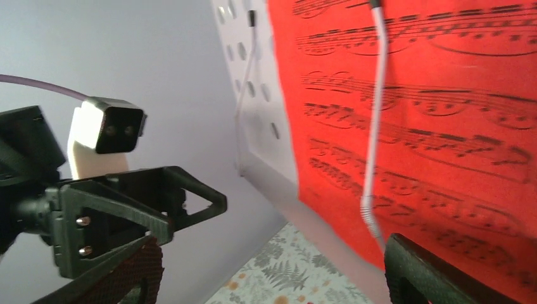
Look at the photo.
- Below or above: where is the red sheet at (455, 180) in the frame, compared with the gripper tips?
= above
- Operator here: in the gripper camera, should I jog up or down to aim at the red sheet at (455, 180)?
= up
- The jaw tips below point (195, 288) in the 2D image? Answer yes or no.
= no
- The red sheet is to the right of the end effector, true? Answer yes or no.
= yes
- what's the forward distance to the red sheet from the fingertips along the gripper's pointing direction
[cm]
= 2.4
